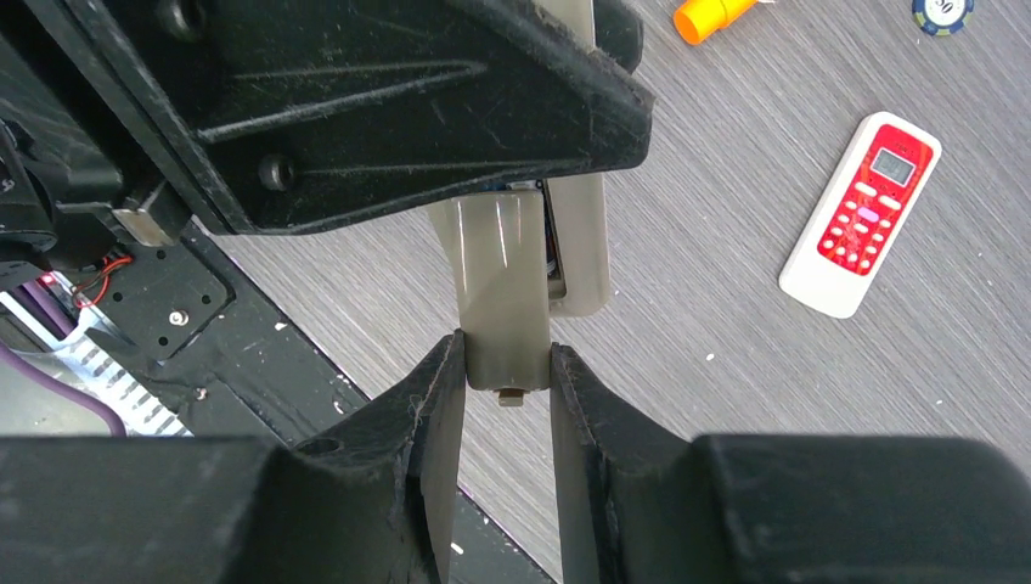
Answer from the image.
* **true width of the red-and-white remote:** 2.2 in
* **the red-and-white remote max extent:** 5.3 in
